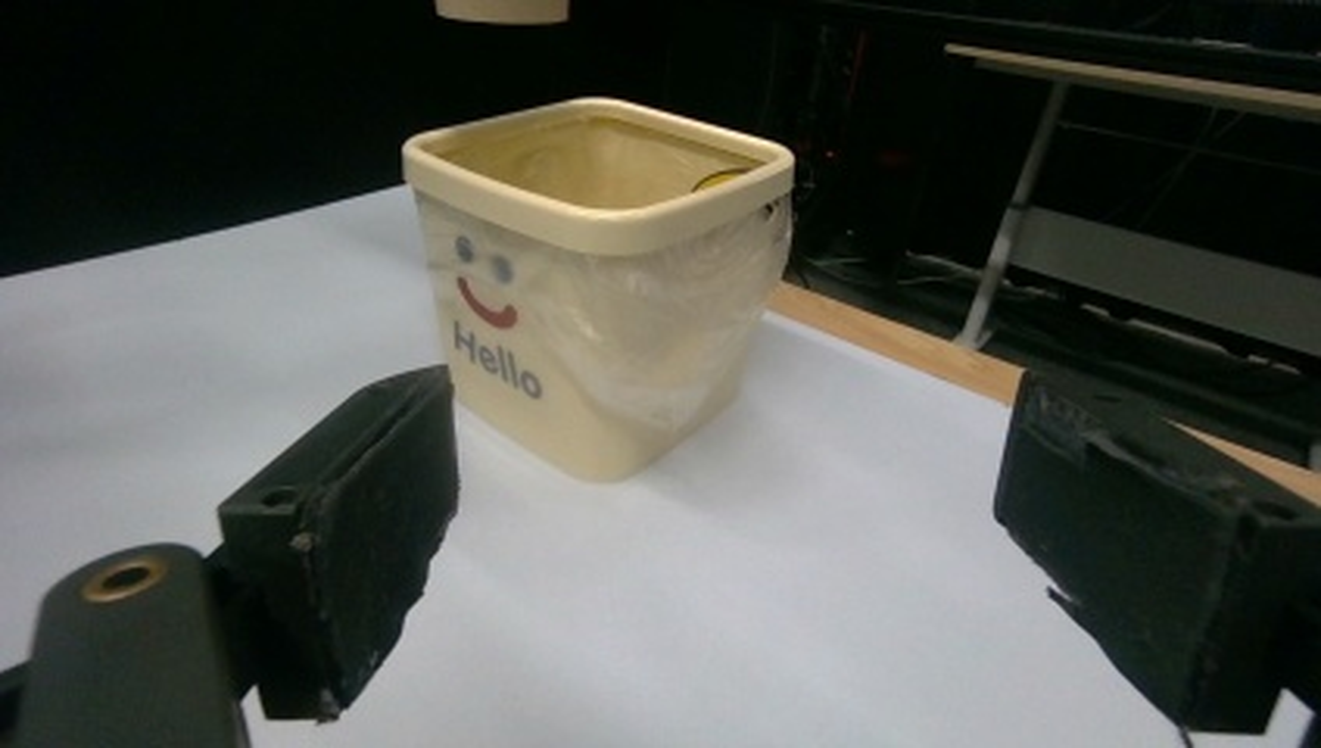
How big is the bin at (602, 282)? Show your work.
Physical size ~ 19.2 cm
Opposite edges: (441, 323), (788, 247)
Size in pixels = sqrt((788 - 441)**2 + (323 - 247)**2) = 355 px
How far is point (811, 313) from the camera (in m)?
0.584
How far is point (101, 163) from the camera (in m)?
0.609
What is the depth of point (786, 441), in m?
0.399
